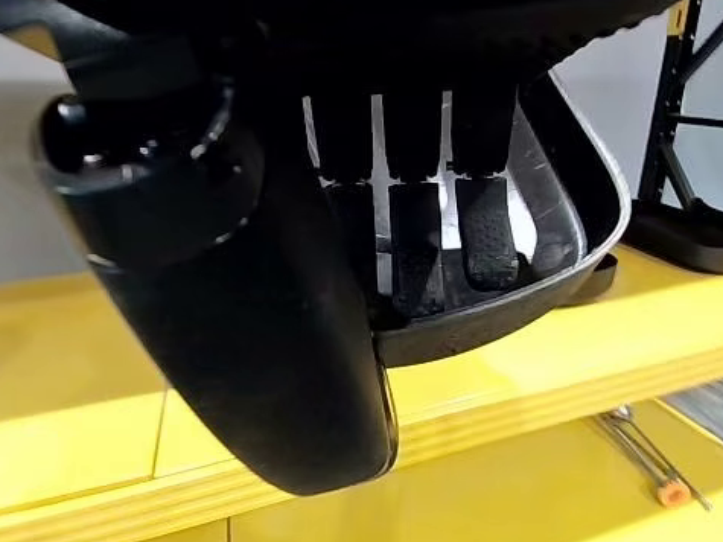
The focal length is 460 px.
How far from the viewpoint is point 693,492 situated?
643 mm

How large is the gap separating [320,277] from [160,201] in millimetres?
24

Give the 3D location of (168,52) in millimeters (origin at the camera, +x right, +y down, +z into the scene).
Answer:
(-22, -25, 53)

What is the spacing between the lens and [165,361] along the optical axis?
0.215ft

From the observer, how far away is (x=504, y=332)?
10.8cm

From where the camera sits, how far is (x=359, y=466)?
83 mm

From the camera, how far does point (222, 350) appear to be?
0.211ft

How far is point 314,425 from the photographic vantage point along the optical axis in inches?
2.94

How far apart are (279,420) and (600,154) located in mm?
116

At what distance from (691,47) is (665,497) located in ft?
2.429

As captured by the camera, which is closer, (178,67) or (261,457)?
(178,67)

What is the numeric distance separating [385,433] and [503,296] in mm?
41

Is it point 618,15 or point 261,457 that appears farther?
point 261,457

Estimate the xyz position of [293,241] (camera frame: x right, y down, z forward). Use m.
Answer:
(-0.009, -0.004, 0.063)

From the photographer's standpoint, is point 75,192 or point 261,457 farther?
point 261,457

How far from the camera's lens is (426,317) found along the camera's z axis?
0.093 metres

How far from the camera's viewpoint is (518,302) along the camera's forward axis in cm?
10.1

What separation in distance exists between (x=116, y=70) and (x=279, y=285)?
0.105 feet

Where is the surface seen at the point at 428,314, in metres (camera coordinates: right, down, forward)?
(0.015, 0.010, 0.104)

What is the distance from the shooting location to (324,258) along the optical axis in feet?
0.228

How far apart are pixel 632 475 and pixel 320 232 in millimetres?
785
